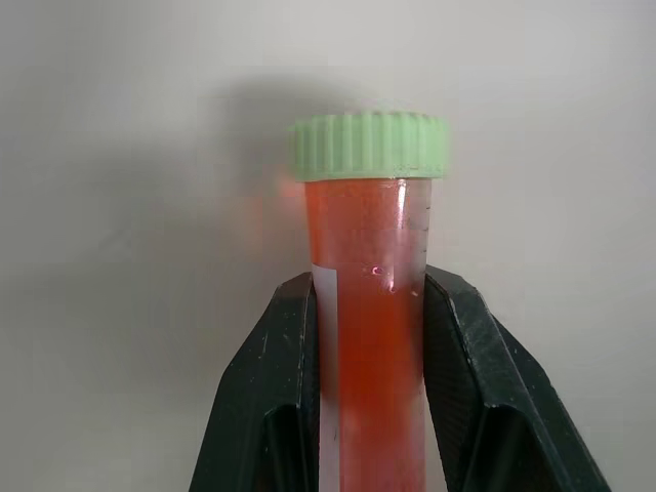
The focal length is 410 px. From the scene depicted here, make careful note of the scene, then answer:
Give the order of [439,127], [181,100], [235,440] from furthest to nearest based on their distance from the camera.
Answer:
[181,100] > [439,127] > [235,440]

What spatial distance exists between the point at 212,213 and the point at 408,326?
56 mm

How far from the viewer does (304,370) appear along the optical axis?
0.066 m

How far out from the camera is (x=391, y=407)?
0.268 ft

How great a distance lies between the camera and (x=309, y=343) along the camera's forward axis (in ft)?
0.236

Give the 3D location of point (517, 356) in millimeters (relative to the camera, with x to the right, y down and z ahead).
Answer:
(31, 18, 64)

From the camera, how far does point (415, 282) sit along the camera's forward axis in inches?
3.16

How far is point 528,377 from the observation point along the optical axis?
0.202 feet

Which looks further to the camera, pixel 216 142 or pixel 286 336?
pixel 216 142

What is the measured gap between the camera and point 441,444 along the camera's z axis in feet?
0.233

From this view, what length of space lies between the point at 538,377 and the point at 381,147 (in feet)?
0.151

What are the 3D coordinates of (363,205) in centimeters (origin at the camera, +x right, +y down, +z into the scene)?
(0.7, -0.8, 7.6)

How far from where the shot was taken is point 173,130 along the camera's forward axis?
10.0 centimetres

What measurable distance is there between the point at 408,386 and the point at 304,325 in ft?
0.088

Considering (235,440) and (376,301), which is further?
(376,301)

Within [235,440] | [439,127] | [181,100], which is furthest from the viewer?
[181,100]

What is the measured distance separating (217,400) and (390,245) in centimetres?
4.0

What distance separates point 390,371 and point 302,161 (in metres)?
0.045

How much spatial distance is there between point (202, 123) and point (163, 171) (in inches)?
0.61

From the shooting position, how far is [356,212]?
0.250 ft

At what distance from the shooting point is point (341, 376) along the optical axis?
0.082 meters

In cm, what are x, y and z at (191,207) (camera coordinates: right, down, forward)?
(-3.4, -1.0, 10.2)
